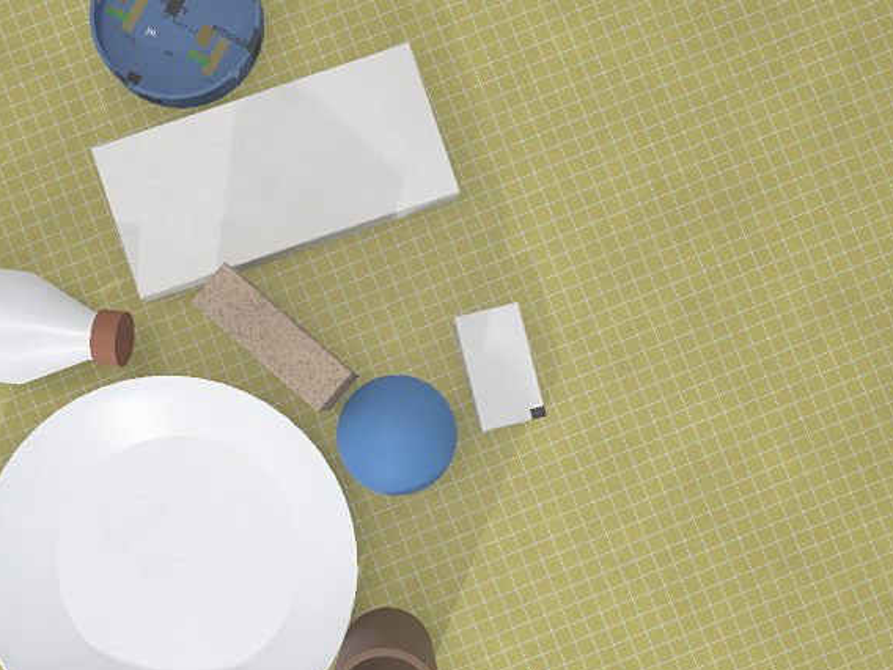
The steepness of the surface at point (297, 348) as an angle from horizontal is 0 degrees.
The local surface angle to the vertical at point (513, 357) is 90 degrees.
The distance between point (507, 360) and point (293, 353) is 12.3cm.
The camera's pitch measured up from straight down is 6 degrees.
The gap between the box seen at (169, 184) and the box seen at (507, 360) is 6.5cm.
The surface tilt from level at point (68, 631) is 30 degrees.
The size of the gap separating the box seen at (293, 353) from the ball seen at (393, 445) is 0.6cm.
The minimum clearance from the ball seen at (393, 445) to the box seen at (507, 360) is 1.7cm.
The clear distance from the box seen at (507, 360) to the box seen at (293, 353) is 6.0cm.
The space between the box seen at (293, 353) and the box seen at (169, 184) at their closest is 0.6cm.
